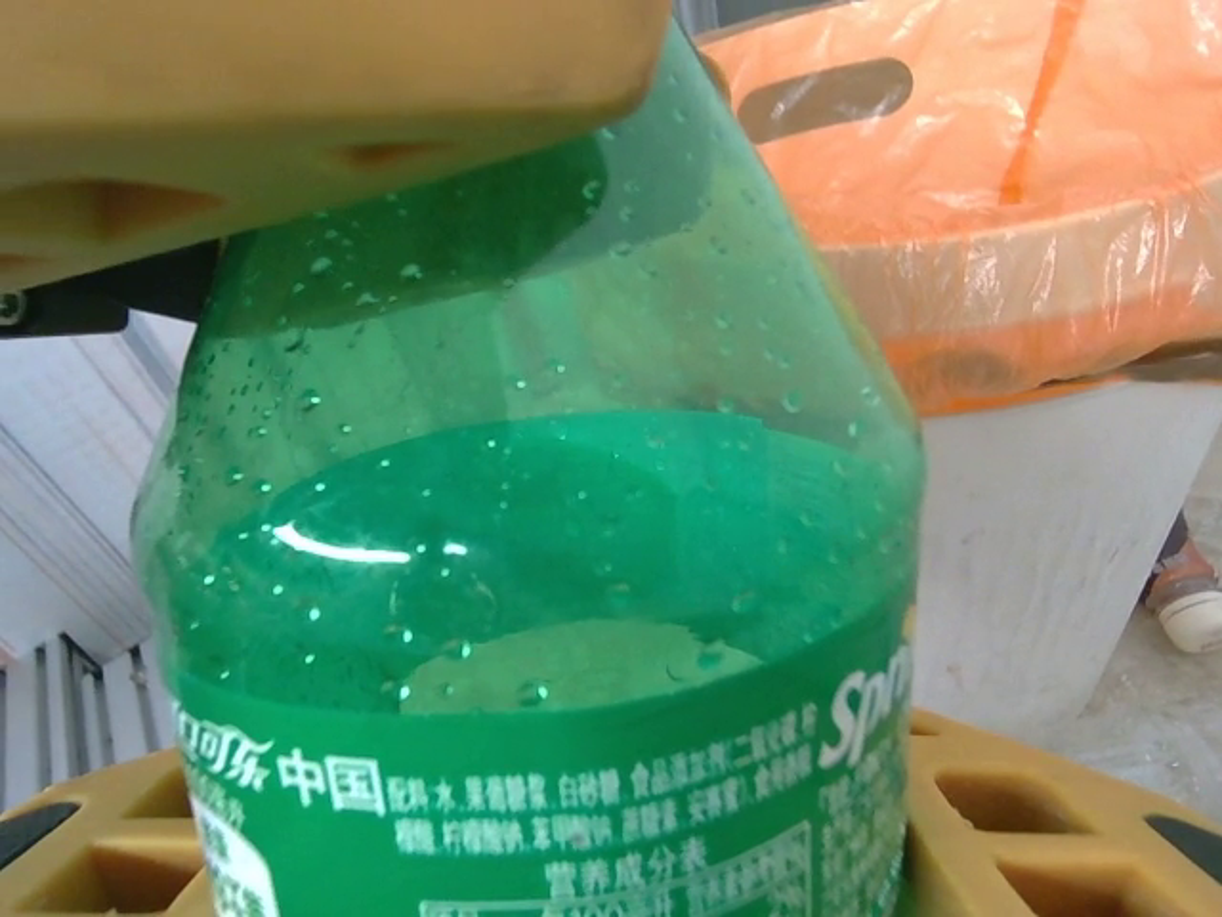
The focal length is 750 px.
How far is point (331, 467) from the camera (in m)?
0.047
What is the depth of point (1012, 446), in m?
0.210
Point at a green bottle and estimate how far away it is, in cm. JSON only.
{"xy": [527, 507], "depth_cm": 4.4}
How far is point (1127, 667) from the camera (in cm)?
38.6
